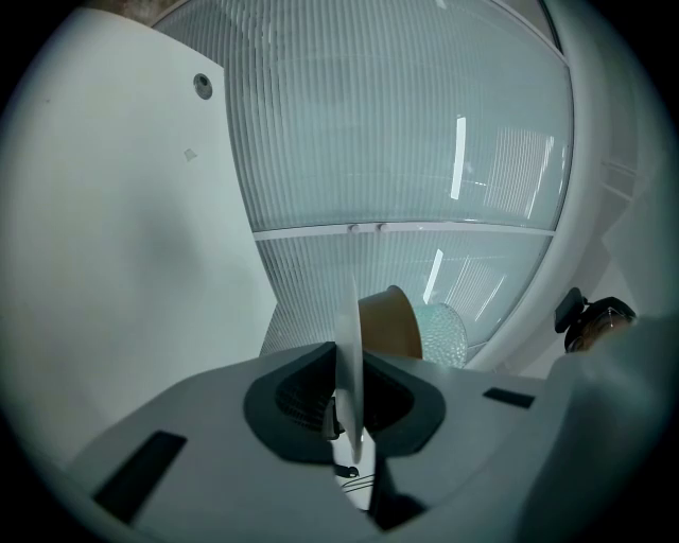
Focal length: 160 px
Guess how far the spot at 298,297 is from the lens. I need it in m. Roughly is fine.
About 0.72 metres from the camera.
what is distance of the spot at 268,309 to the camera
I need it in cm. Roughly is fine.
Close to 55 centimetres.
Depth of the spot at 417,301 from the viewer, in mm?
The camera is 770 millimetres from the spot at 417,301.
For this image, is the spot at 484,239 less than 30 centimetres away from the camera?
no
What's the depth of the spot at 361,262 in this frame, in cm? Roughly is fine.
Looks like 63 centimetres.
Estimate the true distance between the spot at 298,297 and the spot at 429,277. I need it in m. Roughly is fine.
Somewhere around 0.61 metres.
